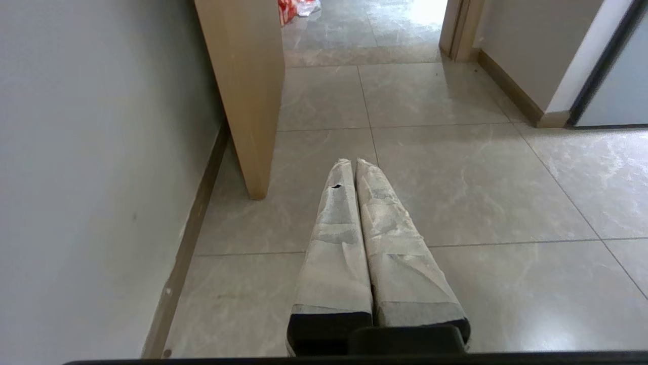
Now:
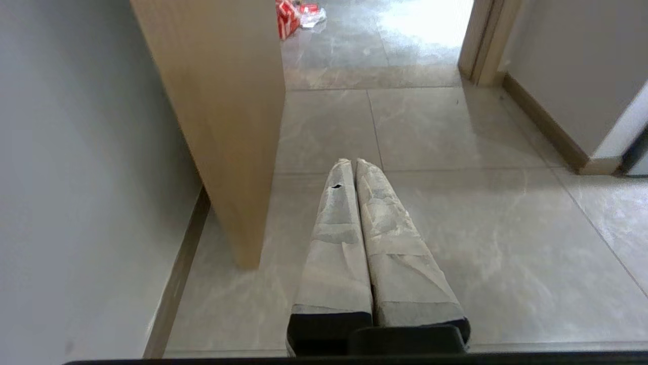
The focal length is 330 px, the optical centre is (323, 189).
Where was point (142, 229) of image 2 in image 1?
[175, 153]
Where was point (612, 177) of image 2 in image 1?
[564, 129]
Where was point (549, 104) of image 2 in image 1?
[514, 72]
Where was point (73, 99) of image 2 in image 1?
[134, 39]
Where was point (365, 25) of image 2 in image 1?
[357, 13]
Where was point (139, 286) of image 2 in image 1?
[175, 196]
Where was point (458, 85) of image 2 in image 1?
[439, 61]
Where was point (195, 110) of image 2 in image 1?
[222, 47]
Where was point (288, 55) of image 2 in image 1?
[287, 39]
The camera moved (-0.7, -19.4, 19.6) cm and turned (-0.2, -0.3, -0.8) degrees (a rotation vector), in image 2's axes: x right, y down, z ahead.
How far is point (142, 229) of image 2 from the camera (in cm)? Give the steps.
In image 1: (175, 153)
Lens distortion: small
With the camera's turn undone = (175, 153) rotated by (0.2, 0.3, 0.8) degrees = (178, 150)
Shift in y = 150 − 229 = -79 px
Pixels from centre = 150 − 189 = -39 px
Depth = (focal length × move down − pixels from centre × move ahead) ÷ shift = (330 × (-19.4) − (-39) × 19.6) ÷ (-79) = (-6402 − (-764.4)) ÷ (-79) = -5637.6 ÷ (-79) = 71.4 cm
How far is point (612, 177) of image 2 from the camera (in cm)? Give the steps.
In image 1: (564, 129)
Lens distortion: small
With the camera's turn undone = (564, 129) rotated by (0.2, 0.3, 0.8) degrees = (568, 131)
Shift in y = 131 − 177 = -46 px
Pixels from centre = 131 − 189 = -58 px
Depth = (focal length × move down − pixels from centre × move ahead) ÷ shift = (330 × (-19.4) − (-58) × 19.6) ÷ (-46) = (-6402 − (-1136.8)) ÷ (-46) = -5265.2 ÷ (-46) = 114.5 cm
